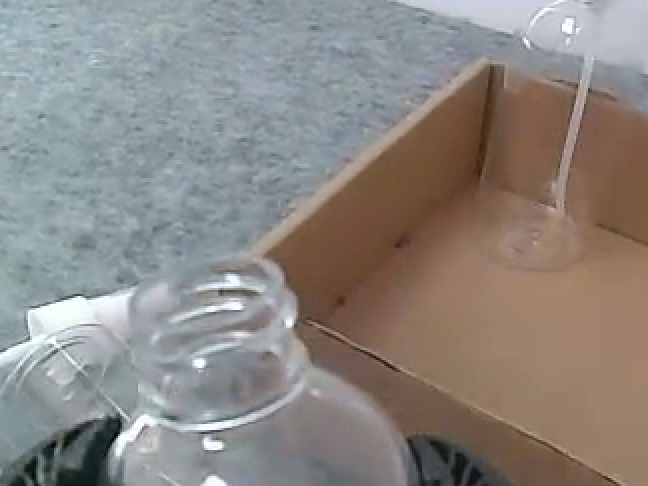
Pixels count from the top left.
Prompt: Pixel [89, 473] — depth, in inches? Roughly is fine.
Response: Depth: 4 in.

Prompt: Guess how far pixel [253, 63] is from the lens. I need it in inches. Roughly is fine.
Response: Roughly 16 in from the viewpoint.

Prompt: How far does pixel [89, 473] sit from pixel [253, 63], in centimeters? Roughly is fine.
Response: About 32 cm.

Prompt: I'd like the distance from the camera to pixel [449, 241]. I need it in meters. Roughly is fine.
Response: Maybe 0.33 m.

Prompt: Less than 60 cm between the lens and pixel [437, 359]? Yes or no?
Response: yes

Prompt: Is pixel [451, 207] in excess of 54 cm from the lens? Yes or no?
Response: no

